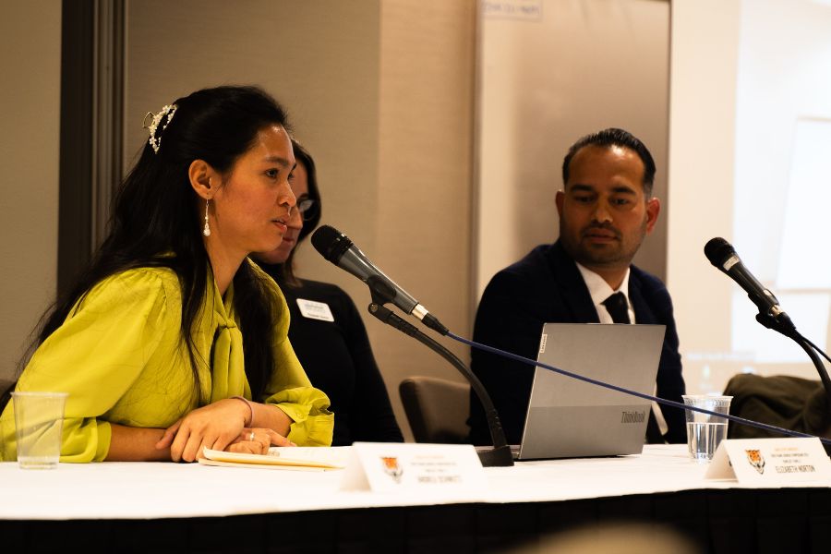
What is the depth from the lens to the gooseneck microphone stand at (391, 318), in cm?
324.0
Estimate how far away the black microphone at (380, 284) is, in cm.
321.0
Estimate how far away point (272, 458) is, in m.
3.14
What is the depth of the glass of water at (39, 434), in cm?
303.0
